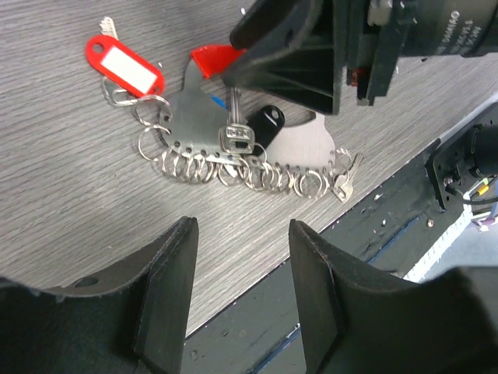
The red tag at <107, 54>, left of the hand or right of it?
Left

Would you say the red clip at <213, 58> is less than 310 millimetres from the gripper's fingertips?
Yep

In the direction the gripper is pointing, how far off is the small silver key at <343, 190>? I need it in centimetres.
9.7 centimetres

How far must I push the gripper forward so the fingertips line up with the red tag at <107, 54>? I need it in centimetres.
9.5 centimetres

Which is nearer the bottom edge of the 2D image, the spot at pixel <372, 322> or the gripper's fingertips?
The spot at pixel <372, 322>

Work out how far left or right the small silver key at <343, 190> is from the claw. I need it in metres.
0.091 metres right

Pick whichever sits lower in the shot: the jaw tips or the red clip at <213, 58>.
The jaw tips

